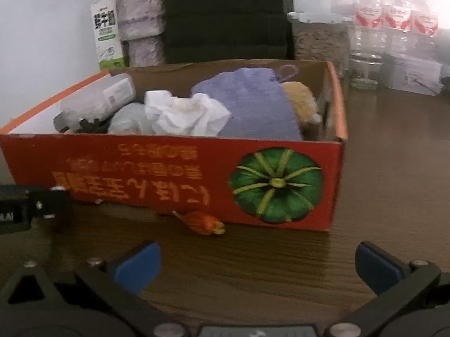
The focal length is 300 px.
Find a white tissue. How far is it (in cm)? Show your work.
Position in the image: (200, 115)
Opposite edges: (145, 111), (230, 115)
Size in pixels = √((230 - 145)² + (115 - 111)²) = 85 px
Real size ≈ 7.7 cm
Distance = focal length × real size / size in pixels = 300 × 7.7 / 85 = 27.2 cm
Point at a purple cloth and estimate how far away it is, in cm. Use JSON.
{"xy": [256, 102], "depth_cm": 27.8}
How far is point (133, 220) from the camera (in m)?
0.225
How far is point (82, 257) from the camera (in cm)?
19.0
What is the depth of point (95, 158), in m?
0.205
